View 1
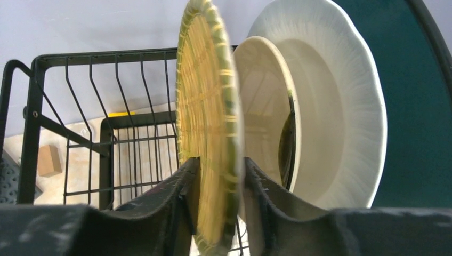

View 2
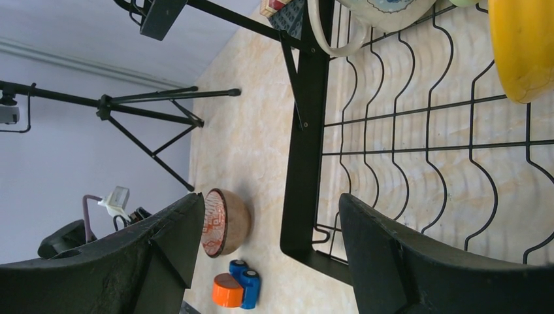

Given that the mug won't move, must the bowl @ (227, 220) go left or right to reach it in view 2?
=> right
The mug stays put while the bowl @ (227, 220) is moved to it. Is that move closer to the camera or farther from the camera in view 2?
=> closer
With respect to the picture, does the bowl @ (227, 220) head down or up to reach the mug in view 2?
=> up
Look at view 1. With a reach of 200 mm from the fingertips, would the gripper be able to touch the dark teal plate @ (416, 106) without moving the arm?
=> yes
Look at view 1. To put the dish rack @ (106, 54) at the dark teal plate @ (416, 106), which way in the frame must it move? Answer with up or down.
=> down
